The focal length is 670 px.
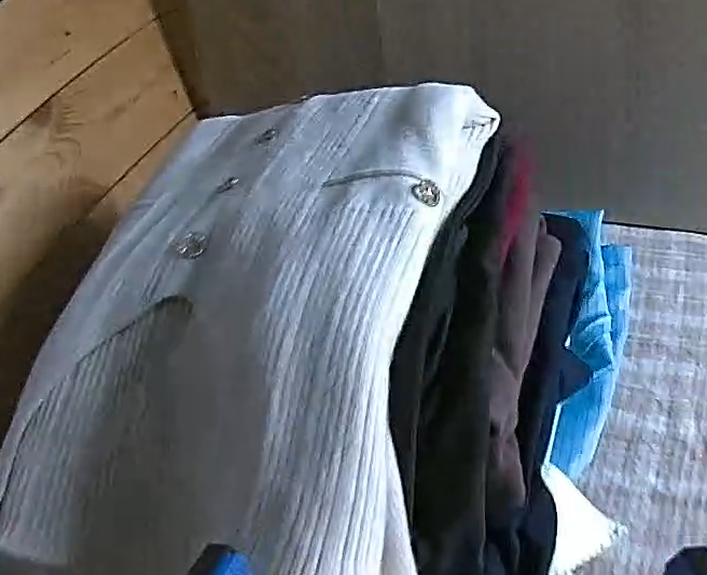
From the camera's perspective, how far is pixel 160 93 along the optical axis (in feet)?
1.780

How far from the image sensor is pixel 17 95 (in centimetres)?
43.4

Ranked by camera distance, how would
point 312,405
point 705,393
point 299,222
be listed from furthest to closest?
point 705,393
point 299,222
point 312,405

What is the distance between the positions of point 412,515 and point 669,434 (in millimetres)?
175

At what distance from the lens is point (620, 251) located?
0.385 meters

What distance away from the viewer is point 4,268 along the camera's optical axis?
429mm

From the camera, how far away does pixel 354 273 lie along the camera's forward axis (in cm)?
23.0

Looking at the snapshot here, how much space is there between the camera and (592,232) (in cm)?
38.4

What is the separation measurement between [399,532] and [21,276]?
363 mm

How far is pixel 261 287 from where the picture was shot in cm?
24.1

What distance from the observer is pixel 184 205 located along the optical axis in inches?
12.36

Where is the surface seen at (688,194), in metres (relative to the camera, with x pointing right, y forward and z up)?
(0.220, 0.403, 0.068)

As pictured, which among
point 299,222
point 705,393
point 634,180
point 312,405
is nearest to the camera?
point 312,405

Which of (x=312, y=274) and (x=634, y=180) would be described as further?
(x=634, y=180)

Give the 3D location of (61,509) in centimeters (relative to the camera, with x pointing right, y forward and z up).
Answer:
(-13.1, 26.1, -9.2)

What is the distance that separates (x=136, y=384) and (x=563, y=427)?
0.203 metres

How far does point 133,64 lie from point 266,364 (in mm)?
403

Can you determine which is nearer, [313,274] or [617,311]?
[313,274]

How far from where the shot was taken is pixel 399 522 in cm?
19.6

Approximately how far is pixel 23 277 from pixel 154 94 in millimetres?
193

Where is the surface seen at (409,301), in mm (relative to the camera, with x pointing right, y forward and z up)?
(19, 229, -5)

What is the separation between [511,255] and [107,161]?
0.346m

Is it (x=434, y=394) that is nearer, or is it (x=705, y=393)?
(x=434, y=394)
